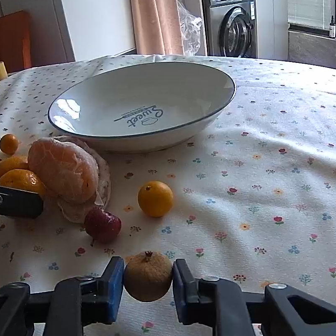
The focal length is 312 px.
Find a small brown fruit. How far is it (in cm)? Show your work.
Location: (148, 276)
Opposite edges: (148, 251), (148, 302)
Size in the image = 302 - 251 = 51 px
Physical size ≈ 2.2 cm
Distance = focal length × physical size / size in the image = 312 × 2.2 / 51 = 13.5 cm
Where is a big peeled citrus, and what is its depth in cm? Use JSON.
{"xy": [64, 169], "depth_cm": 22.6}
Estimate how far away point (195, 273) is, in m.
0.186
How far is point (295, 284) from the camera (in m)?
0.166
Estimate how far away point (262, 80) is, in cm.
41.5
